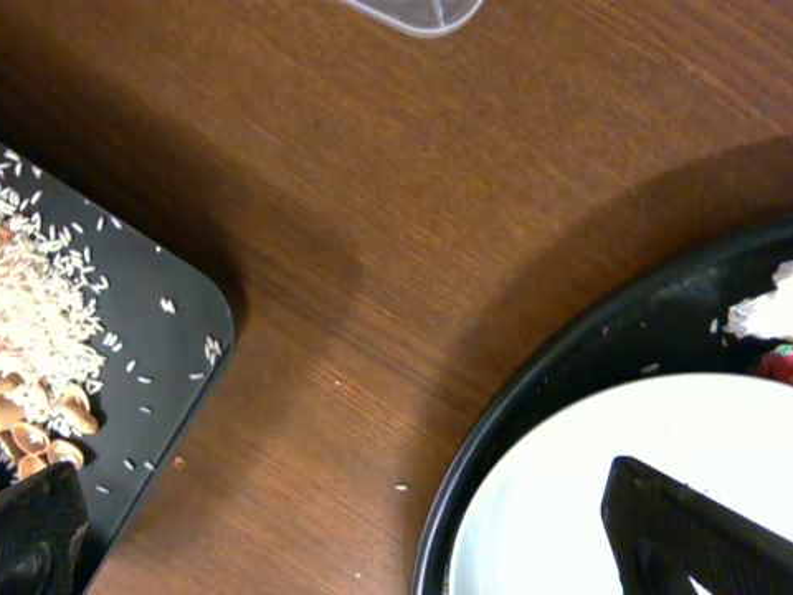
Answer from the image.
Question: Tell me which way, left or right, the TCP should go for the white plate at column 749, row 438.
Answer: right

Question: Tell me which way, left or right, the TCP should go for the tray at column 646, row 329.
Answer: right

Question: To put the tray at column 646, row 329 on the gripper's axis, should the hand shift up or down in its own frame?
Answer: down

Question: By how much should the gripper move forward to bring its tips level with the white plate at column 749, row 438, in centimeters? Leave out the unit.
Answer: 9.9

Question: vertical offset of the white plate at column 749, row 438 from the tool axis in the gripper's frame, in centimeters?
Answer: 7.5 down

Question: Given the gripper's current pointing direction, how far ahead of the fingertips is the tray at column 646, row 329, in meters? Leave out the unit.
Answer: 0.118

